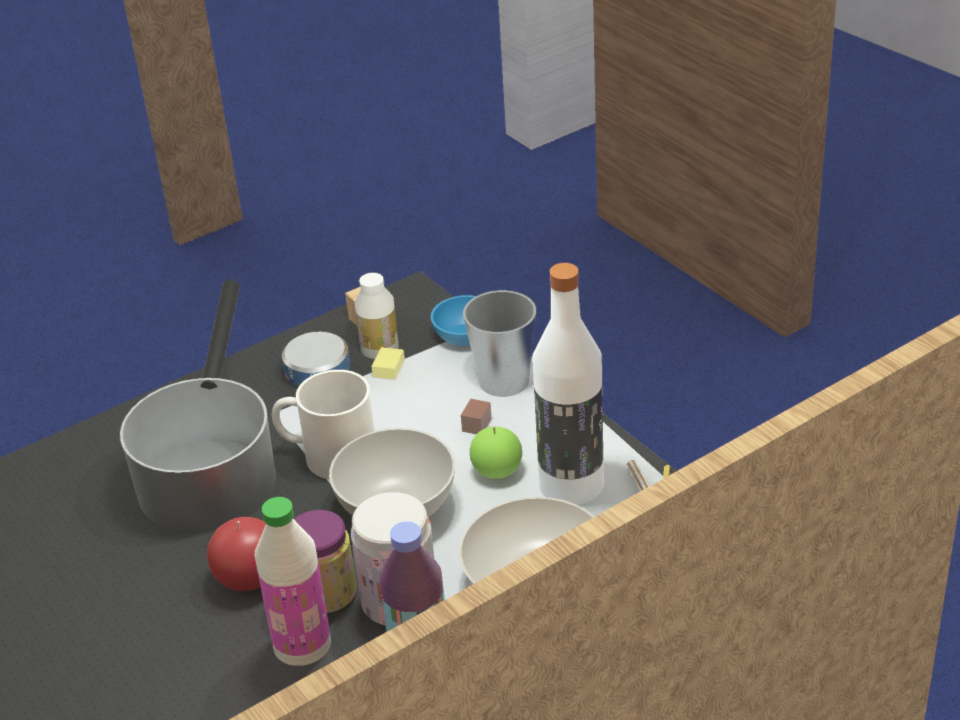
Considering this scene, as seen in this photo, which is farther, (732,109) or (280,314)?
(280,314)

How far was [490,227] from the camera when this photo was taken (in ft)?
12.91

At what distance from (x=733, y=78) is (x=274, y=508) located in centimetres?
198.5

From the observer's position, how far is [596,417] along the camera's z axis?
180.1cm

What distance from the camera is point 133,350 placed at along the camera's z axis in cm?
362.1

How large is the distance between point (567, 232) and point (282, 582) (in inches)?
93.42

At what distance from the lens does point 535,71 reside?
4.09 m

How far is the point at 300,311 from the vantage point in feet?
12.15

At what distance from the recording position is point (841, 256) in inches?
147.49

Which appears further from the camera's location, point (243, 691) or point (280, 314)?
point (280, 314)

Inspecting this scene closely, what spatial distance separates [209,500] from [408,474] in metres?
0.23

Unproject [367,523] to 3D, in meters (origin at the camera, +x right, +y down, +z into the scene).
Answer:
(-0.116, 0.169, 1.674)

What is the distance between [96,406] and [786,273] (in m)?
1.50

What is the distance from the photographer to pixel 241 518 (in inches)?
69.88

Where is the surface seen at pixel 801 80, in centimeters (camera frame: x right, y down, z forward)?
(62.3, -54.1, 313.3)

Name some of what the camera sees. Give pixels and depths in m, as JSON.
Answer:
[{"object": "block", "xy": [388, 363], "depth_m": 2.065}]

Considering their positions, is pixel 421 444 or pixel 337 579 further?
pixel 421 444

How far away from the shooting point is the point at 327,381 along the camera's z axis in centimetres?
193.5
